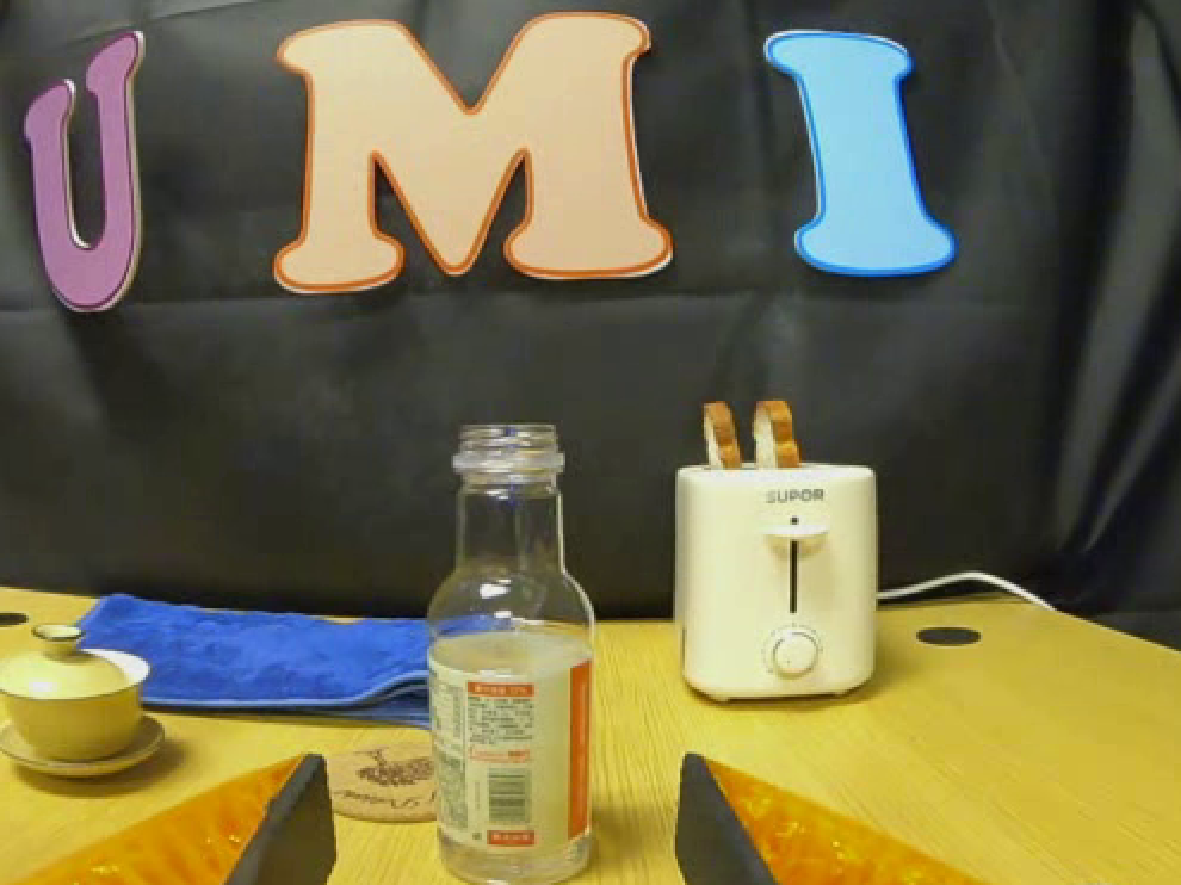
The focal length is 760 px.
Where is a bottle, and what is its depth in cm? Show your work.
Position in the image: (509, 607)
Edges: (430, 657), (590, 657)
Apparent size = 590 − 430 = 160 px
Real size ≈ 5.8 cm
Distance = focal length × real size / apparent size = 760 × 5.8 / 160 = 27.6 cm
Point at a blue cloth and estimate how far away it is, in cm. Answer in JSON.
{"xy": [244, 661], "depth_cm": 48.2}
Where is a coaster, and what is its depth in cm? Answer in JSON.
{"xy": [382, 774], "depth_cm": 36.6}
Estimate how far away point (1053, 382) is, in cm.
65.3
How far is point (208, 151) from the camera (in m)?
0.707
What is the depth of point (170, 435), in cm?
71.7
